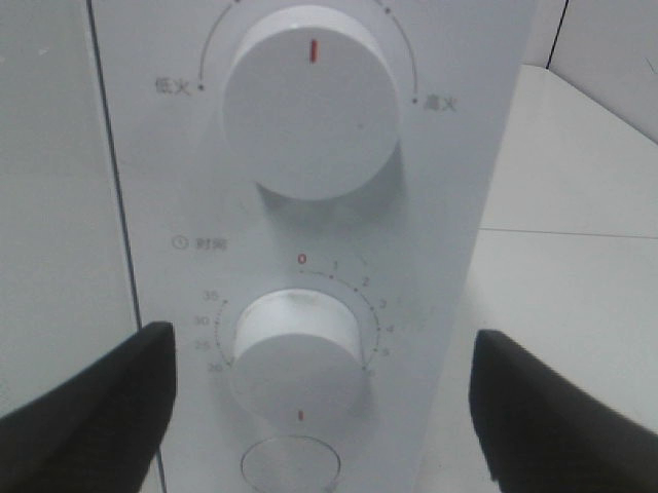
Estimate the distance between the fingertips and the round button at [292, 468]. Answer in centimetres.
8 cm.
